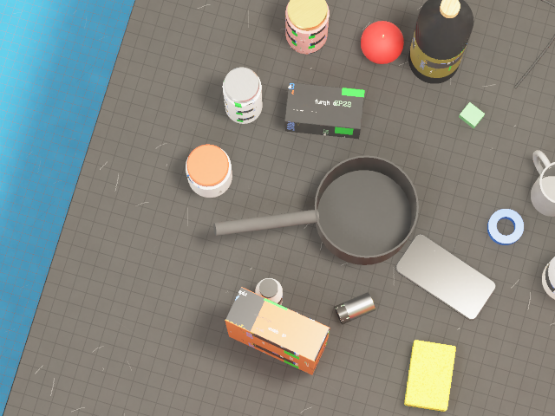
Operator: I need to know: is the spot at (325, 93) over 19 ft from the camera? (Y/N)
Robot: N.
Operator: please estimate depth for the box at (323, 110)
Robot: 10.0 ft.
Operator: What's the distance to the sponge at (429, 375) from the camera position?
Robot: 9.8 ft.
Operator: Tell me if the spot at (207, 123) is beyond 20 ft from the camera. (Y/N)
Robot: N.
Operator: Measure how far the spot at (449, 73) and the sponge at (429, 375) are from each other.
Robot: 1.7 ft.
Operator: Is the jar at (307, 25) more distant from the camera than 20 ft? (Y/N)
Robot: N.
